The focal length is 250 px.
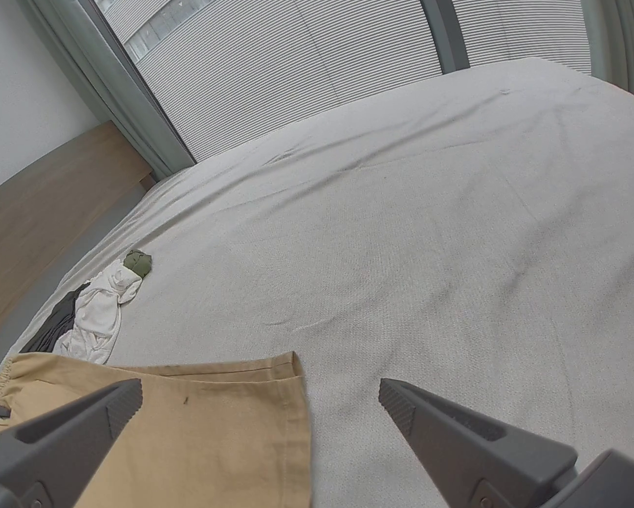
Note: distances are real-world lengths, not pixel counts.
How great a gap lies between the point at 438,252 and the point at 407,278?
0.149 feet

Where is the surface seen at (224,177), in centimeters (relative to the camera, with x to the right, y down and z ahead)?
(-28.9, -24.7, 75.3)

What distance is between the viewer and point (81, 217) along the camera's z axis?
2.640 ft

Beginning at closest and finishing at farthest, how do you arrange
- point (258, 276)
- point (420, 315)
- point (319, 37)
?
point (420, 315)
point (258, 276)
point (319, 37)

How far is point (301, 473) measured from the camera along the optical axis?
0.145 meters

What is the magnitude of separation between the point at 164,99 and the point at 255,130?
0.545 m

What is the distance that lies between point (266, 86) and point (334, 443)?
4.197ft

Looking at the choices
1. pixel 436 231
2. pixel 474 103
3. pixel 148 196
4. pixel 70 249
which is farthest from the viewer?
pixel 148 196

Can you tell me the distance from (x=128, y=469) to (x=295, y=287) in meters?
0.270

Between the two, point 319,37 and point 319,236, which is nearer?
point 319,236

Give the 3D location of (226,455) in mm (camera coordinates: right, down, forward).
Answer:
(-67, 169, 167)

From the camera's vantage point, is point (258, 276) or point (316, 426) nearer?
point (316, 426)

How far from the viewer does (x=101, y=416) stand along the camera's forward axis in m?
0.050

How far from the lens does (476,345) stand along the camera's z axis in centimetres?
17.7

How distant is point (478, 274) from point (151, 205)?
1.084 m

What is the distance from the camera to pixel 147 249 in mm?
561

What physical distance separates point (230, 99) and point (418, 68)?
2.861 ft

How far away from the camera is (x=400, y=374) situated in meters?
0.182

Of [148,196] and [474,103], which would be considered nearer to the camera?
[474,103]

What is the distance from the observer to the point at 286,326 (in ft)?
0.835

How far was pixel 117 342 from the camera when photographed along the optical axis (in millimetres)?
329

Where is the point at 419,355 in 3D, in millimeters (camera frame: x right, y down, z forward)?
(82, 77, 189)

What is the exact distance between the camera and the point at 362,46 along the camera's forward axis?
907mm
